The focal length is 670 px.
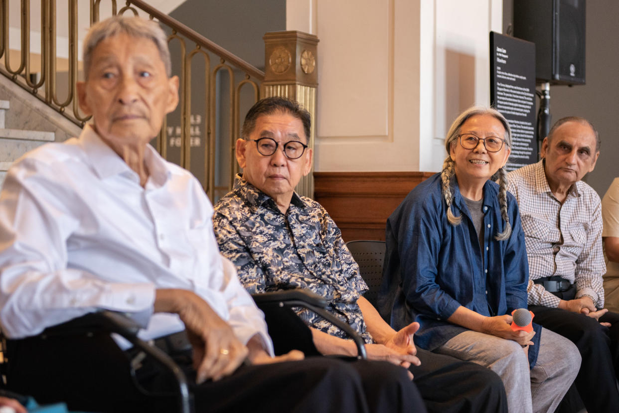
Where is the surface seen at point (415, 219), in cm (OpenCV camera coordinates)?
(38, 5, 242)

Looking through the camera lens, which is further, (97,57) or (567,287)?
(567,287)

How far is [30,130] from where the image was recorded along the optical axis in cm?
428

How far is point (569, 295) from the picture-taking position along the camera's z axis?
303 cm

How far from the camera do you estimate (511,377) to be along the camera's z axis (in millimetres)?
2180

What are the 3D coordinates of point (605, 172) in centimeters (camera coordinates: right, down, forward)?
(273, -31, 617)

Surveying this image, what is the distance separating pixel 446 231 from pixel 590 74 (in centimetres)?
465

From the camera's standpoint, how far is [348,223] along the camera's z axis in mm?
3842

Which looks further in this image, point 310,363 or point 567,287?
point 567,287

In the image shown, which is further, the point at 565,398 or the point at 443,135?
the point at 443,135

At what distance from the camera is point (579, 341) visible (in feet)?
8.71

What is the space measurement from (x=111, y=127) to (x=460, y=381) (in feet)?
4.32

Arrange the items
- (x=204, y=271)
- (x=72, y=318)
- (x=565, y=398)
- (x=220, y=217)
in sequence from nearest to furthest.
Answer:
(x=72, y=318) < (x=204, y=271) < (x=220, y=217) < (x=565, y=398)

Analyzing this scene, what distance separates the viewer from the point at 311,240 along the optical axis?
2137 millimetres

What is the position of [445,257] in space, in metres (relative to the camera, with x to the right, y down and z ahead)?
(0.50, 0.18, 2.43)

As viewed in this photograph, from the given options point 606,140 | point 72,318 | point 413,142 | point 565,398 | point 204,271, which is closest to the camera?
point 72,318

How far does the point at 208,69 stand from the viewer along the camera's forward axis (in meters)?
4.06

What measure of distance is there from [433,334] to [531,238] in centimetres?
88

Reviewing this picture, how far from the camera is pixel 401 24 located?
3666 millimetres

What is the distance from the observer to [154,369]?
1403 millimetres

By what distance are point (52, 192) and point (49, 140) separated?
2868 mm

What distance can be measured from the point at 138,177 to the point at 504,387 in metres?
1.37

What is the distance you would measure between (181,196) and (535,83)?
3.67 m
